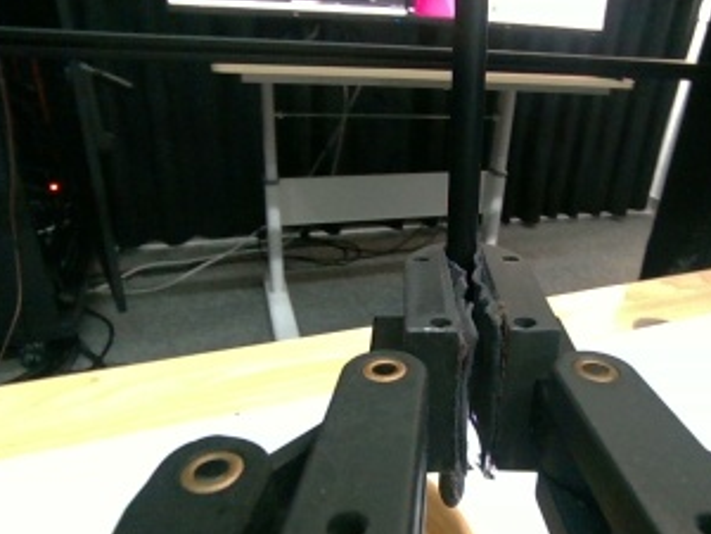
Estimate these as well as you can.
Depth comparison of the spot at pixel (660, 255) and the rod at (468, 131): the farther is the spot at pixel (660, 255).
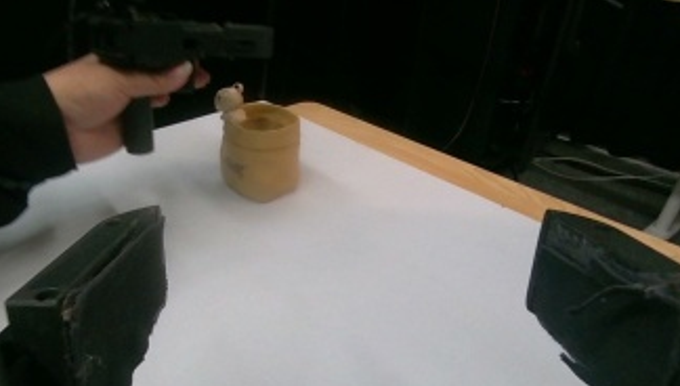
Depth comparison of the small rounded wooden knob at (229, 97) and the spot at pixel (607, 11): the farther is the spot at pixel (607, 11).
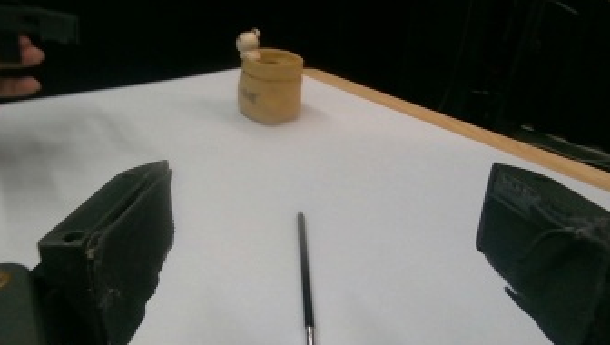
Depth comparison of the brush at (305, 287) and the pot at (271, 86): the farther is the pot.
